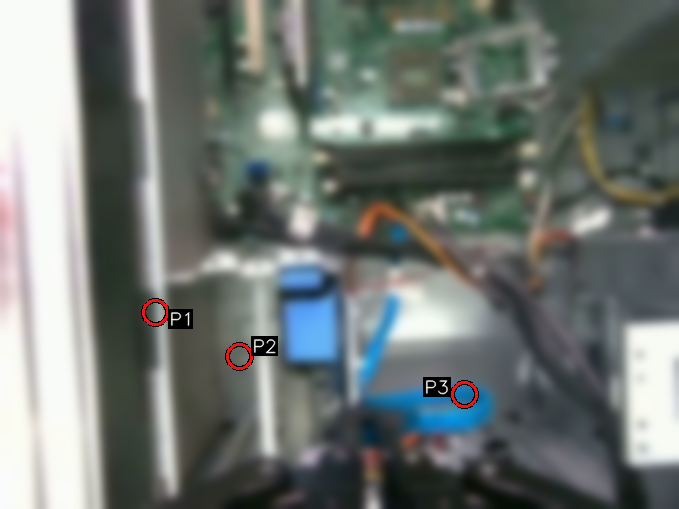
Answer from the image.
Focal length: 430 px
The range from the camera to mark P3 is 22 centimeters.
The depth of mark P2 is 34 centimeters.
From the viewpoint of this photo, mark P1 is 17 centimeters away.
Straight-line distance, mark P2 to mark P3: 19 centimeters.
